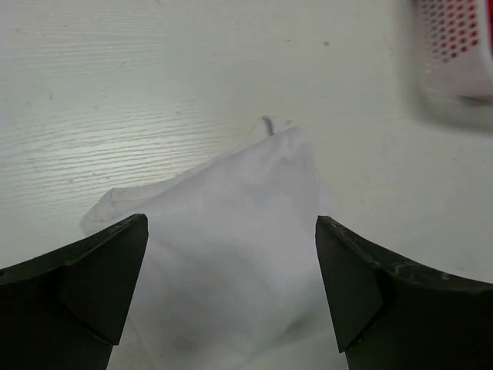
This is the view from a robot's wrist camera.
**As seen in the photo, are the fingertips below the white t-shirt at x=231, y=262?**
No.

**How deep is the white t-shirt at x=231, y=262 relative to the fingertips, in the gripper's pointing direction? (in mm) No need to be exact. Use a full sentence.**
Looking down the gripper's axis, the fingertips are behind the white t-shirt by 52 millimetres.

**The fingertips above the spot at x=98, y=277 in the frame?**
Yes.

